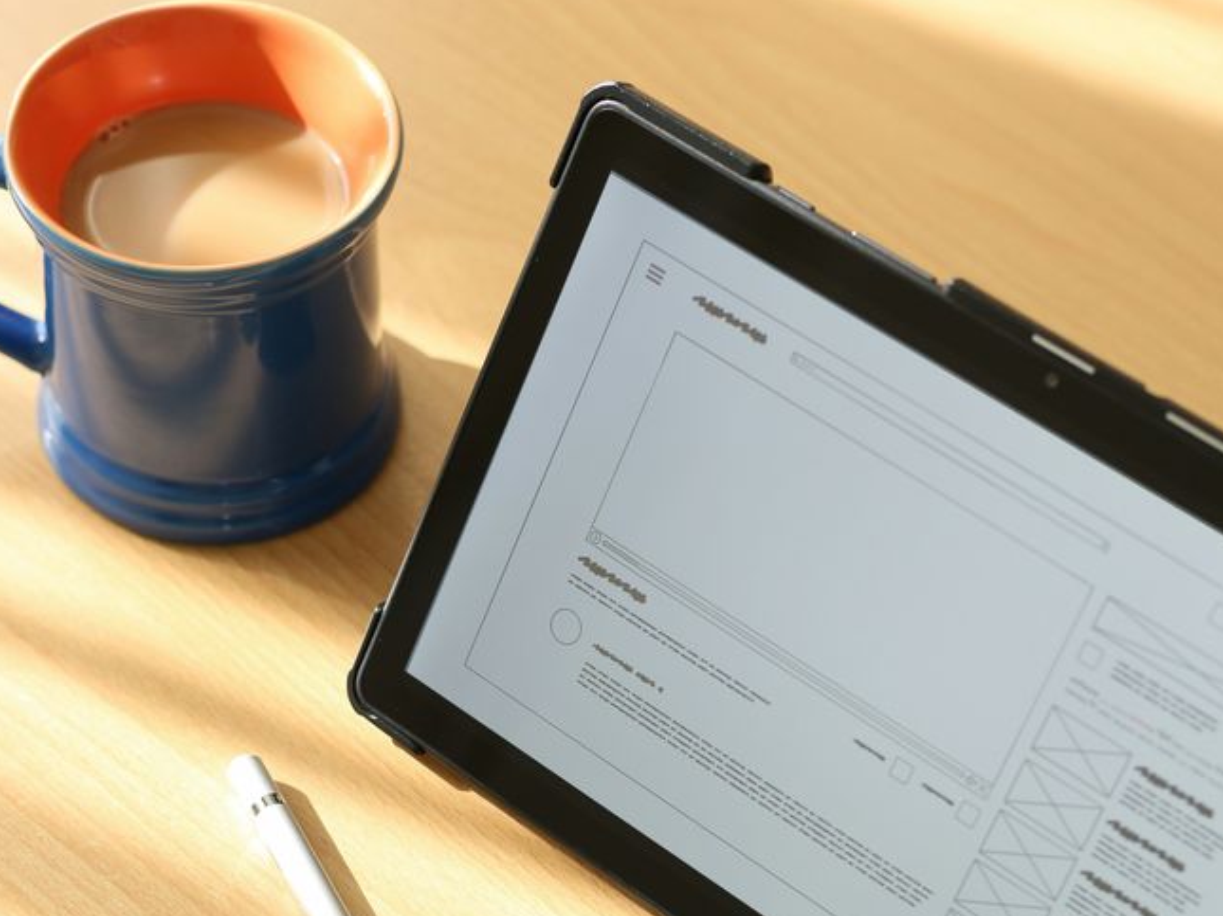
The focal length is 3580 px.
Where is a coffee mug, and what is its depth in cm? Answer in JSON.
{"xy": [190, 338], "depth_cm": 80.9}
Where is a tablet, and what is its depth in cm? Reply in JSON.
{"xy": [960, 687], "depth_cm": 74.2}
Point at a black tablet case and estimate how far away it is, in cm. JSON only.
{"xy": [966, 294], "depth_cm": 72.4}
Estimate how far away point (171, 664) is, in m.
0.84
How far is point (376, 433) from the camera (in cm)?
86.7
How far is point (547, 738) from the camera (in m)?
0.80
